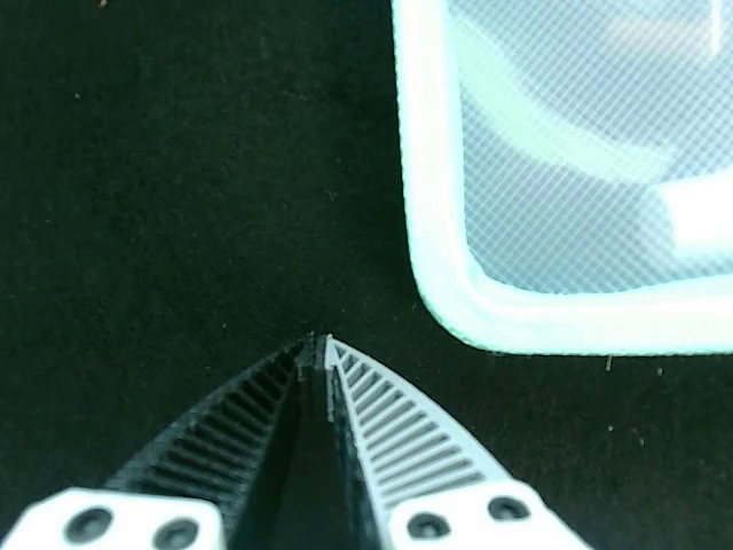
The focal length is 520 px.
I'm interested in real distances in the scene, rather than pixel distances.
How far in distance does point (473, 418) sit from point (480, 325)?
0.027 metres

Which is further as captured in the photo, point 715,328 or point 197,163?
point 197,163

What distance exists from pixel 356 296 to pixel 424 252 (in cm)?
2.6

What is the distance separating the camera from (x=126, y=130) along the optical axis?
15.6cm

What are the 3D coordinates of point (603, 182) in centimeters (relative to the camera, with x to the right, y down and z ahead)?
(6.0, -2.3, 13.1)

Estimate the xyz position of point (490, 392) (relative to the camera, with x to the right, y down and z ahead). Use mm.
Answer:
(32, 30, 133)

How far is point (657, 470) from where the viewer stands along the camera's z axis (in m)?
0.125

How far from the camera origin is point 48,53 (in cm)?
16.3

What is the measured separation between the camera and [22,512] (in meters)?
0.152

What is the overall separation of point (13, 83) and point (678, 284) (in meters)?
0.201

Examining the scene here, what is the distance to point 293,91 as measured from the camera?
0.149 metres

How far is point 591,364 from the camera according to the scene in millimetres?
130

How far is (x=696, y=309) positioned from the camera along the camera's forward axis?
0.377ft

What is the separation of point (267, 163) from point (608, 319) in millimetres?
98

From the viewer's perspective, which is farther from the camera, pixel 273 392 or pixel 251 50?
pixel 251 50

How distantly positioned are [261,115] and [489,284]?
0.081 metres

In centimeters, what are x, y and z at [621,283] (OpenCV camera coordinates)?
(6.3, 0.2, 12.8)

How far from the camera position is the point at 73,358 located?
0.500 ft

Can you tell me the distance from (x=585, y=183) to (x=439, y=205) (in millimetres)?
40

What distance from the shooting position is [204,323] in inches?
5.80

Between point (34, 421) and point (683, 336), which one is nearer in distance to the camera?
point (683, 336)
